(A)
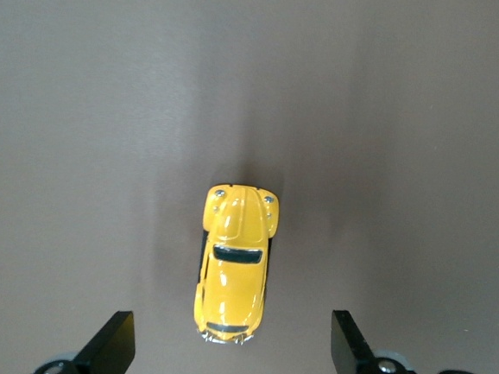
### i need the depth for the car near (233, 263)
Close to 198 mm.

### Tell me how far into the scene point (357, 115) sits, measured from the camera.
Looks like 218 mm.

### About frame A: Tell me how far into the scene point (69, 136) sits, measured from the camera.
The camera is 209 mm from point (69, 136).

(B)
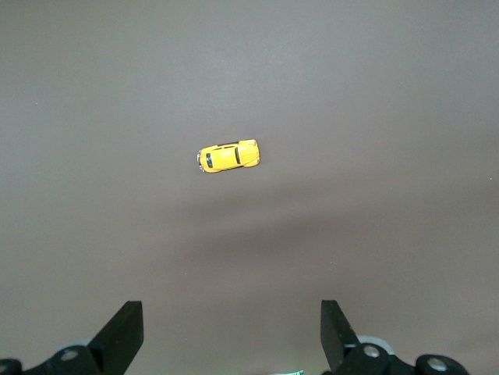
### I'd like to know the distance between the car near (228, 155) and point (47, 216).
I get 368 mm.

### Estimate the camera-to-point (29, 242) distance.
Maybe 581 mm.

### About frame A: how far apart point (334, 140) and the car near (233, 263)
My estimate is 102 mm.

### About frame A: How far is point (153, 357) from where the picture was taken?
Close to 237 mm.

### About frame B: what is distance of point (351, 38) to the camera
508 mm or so.

